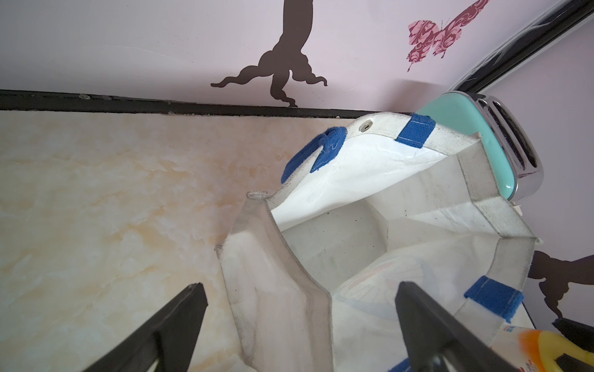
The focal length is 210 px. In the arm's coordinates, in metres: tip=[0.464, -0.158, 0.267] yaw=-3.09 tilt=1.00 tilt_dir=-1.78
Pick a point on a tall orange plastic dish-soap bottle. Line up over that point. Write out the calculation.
Tall orange plastic dish-soap bottle: at (529, 347)
Where the gripper would land: (236, 295)
Error right in the image ~ 0.329 m
Error up in the image ~ -0.055 m
Image right, in the arm's axes = (cos(yaw), sin(yaw)) = (cos(-3.09), sin(-3.09)) = (-0.999, -0.052)
Image up, in the arm's axes = (-sin(yaw), cos(yaw)) = (0.052, -0.999)
Move = error right * image right + error up * image up = 0.329 * (-0.999, -0.052) + (-0.055) * (0.052, -0.999) = (-0.332, 0.038) m
Goal = tip + move = (0.464, -0.158) + (-0.332, 0.038) = (0.132, -0.120) m
Length of the move = sqrt((-0.332)**2 + 0.038**2) = 0.334 m
Already lined up (within 0.02 m)? 0.334 >= 0.02, so no
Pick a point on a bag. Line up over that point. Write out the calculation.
Bag: at (372, 238)
Where the gripper would land: (236, 295)
Error right in the image ~ 0.265 m
Error up in the image ~ 0.096 m
Image right, in the arm's axes = (cos(yaw), sin(yaw)) = (cos(-3.09), sin(-3.09)) = (-0.999, -0.052)
Image up, in the arm's axes = (-sin(yaw), cos(yaw)) = (0.052, -0.999)
Move = error right * image right + error up * image up = 0.265 * (-0.999, -0.052) + 0.096 * (0.052, -0.999) = (-0.260, -0.110) m
Goal = tip + move = (0.464, -0.158) + (-0.260, -0.110) = (0.204, -0.268) m
Length of the move = sqrt((-0.260)**2 + (-0.110)**2) = 0.282 m
Already lined up (within 0.02 m)? 0.282 >= 0.02, so no
